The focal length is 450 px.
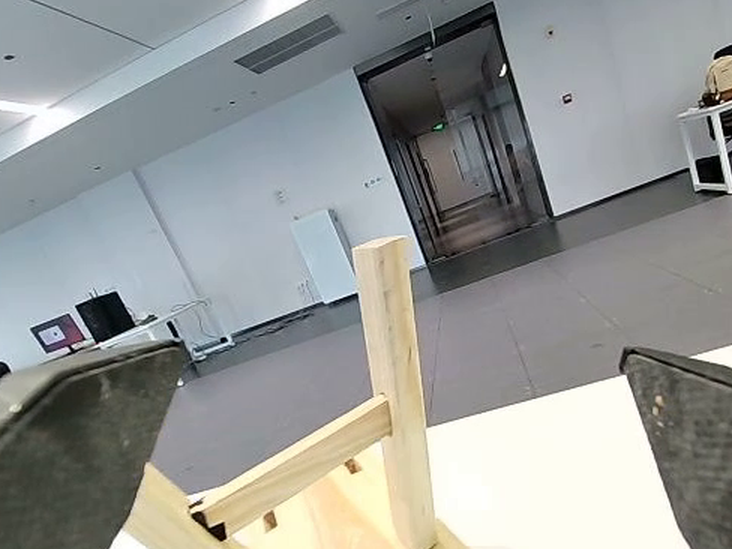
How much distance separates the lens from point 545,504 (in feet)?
1.017

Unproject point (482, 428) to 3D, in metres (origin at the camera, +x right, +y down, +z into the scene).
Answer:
(0.119, 0.158, 0.446)

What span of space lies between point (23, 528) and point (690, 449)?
94mm

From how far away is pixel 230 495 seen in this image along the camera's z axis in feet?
0.821

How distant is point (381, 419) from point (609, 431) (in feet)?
0.724

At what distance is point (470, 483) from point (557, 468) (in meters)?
0.073

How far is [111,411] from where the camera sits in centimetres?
7.5

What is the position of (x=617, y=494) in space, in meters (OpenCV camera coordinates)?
(0.177, 0.154, 0.293)

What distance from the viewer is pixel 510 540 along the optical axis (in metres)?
0.290

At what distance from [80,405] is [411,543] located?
28.8 centimetres

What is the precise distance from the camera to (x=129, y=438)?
0.258 ft

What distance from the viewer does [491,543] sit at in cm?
29.5

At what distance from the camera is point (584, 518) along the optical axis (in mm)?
285

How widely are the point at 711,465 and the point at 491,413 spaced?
0.430 metres

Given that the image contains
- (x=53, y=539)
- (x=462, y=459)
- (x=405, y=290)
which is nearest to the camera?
(x=53, y=539)

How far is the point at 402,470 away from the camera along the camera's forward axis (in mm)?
282

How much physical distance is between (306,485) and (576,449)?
23.2 centimetres

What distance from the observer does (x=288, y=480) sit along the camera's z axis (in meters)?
0.261

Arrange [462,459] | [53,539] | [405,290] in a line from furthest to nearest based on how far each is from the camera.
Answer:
1. [462,459]
2. [405,290]
3. [53,539]

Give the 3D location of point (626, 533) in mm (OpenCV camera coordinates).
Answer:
(165, 164, 261)

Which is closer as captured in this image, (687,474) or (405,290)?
(687,474)

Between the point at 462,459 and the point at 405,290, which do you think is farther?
the point at 462,459
